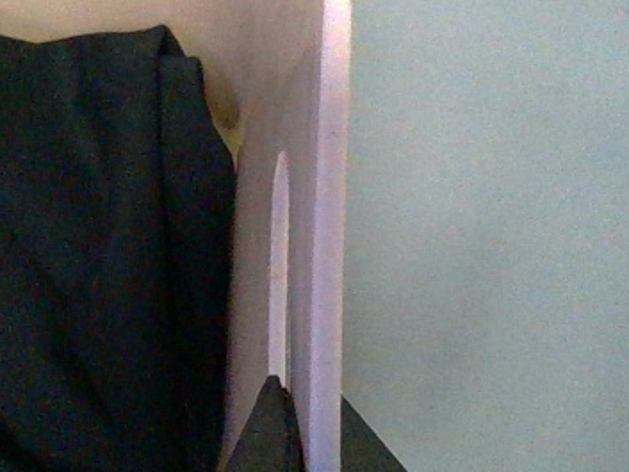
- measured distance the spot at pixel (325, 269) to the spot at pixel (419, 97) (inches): 12
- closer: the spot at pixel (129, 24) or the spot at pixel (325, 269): spot at pixel (325, 269)
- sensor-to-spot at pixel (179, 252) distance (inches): 9
